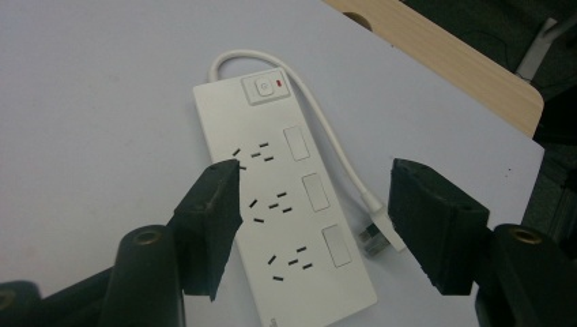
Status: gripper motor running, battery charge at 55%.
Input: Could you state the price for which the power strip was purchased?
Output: The purchase price of the power strip cannot be determined from the photo.
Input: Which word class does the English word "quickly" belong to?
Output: The word "quickly" is an adverb.
Input: between point (275,305) and point (475,248) which is further from camera
Output: point (275,305)
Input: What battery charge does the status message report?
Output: The status message reports a battery charge of 55%.
Input: The plug at (376,239) — depth? Measure in metres. Number only.
Output: 0.242
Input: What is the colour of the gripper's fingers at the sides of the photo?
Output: The gripper's fingers are black.
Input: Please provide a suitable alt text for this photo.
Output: A power strip with its cord lies on a flat surface between the two fingers of a gripper.
Input: Estimate how far from the lens point (289,241) is. Measure in metres. Number only.
Output: 0.221
Input: Could you estimate how far point (470,191) is from the camera? Measure in metres. Number only.
Output: 0.284
